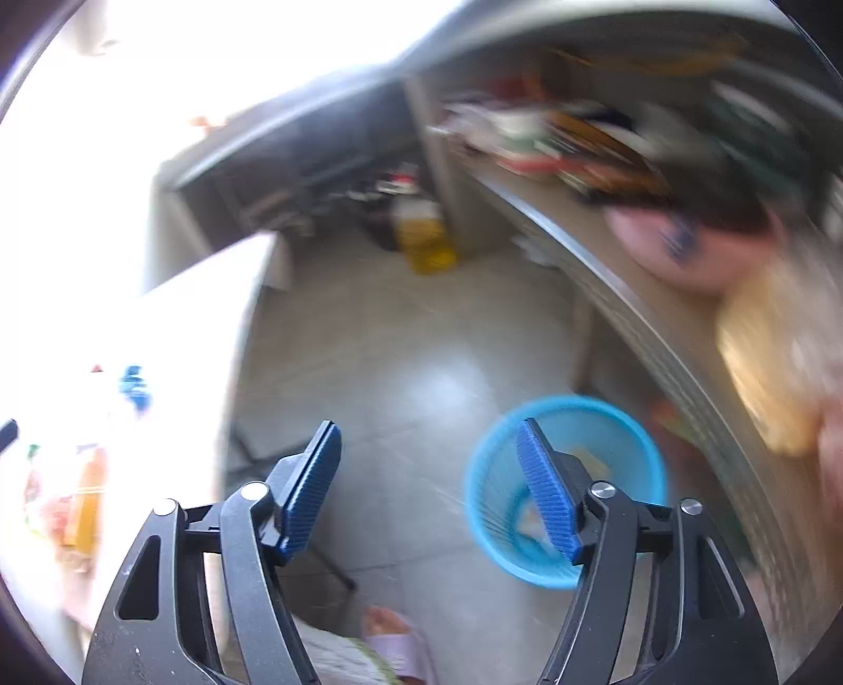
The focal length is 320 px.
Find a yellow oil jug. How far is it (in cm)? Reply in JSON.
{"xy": [424, 235], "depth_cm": 99.7}
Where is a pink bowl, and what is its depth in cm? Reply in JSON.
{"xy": [685, 248], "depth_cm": 19.4}
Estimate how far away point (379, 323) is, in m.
0.970
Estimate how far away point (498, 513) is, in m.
0.399
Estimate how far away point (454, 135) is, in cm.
75.6
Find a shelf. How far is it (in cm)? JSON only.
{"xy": [659, 327], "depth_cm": 27.2}
